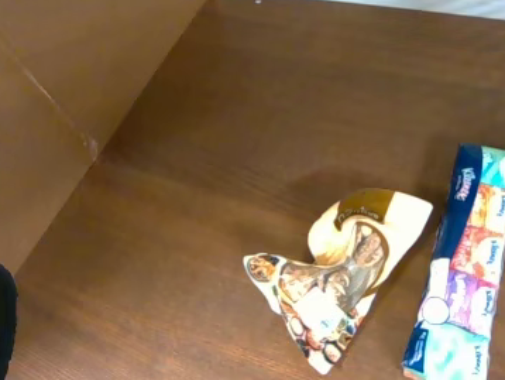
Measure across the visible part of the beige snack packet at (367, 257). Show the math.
Real size ≈ 19.9 cm
Opposite edges: (282, 317), (429, 214)
Apparent size = √((429 − 282)² + (317 − 214)²) = 179 px
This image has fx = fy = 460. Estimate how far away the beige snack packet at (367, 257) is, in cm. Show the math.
Depth = focal length × real size / apparent size = 460 × 19.9 / 179 = 51.1 cm
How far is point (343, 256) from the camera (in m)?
0.516
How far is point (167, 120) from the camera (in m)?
0.738
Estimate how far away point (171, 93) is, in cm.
77.5
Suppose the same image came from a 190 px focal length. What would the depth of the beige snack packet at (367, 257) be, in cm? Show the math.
Depth = focal length × real size / apparent size = 190 × 19.9 / 179 = 21.1 cm
